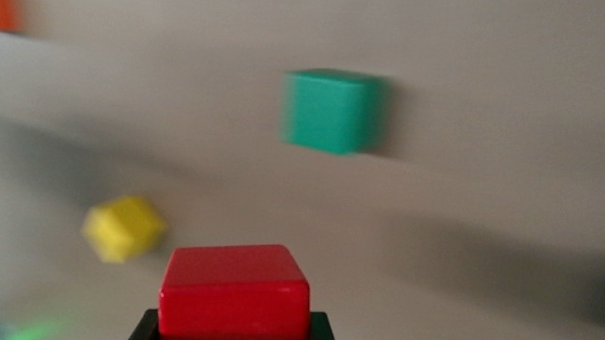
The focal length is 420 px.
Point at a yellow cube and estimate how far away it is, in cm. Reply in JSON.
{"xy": [124, 228], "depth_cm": 44.1}
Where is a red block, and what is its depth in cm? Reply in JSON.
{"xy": [234, 303], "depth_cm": 13.5}
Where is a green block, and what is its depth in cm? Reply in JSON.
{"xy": [335, 109], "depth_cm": 25.9}
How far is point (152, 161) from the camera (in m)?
0.44
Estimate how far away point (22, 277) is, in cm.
70.6
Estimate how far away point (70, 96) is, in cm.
49.3
